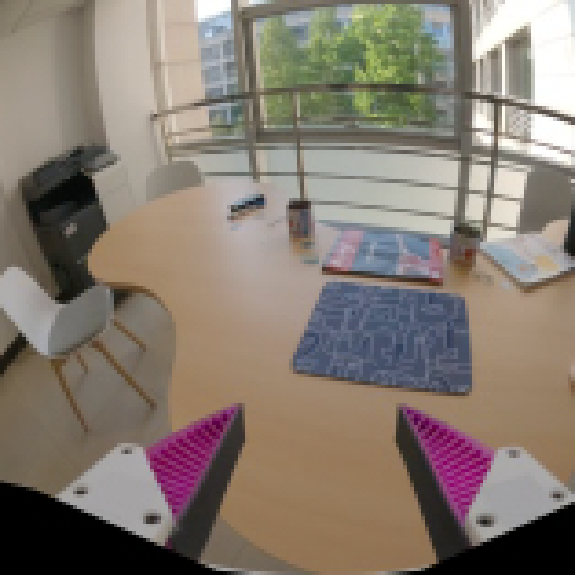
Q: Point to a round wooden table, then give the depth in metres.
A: x=258, y=324, 0.6 meters
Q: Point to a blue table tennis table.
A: not in frame
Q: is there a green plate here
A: no
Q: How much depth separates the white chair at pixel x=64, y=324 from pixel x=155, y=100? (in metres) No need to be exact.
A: 1.2
